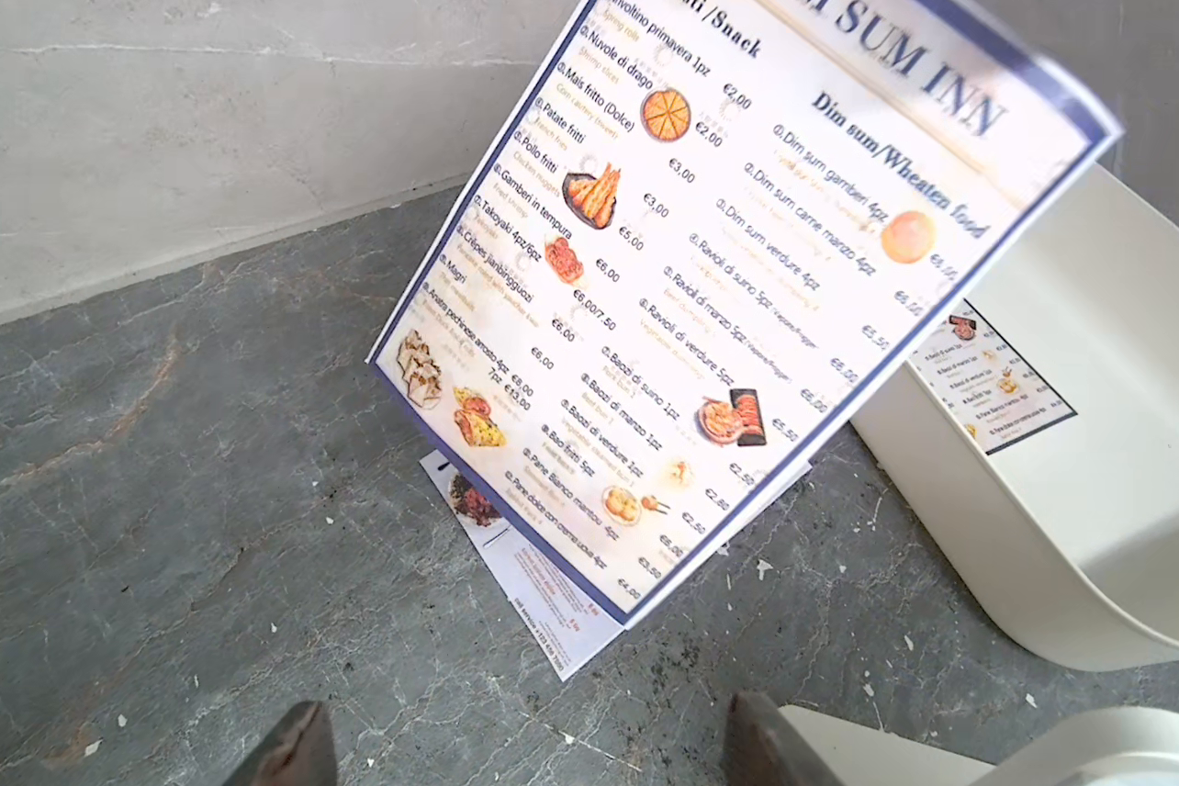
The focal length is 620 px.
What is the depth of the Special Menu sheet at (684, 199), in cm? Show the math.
Physical span ≈ 16.6 cm
Edge pixels: (543, 65), (878, 383)
Apparent span = sqrt((878 - 543)^2 + (383 - 65)^2) = 462 px
Depth = focal length * physical span / apparent span = 620 * 16.6 / 462 = 22.3 cm
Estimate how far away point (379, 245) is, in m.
0.460
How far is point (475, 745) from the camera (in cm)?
29.2
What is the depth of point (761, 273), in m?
0.221
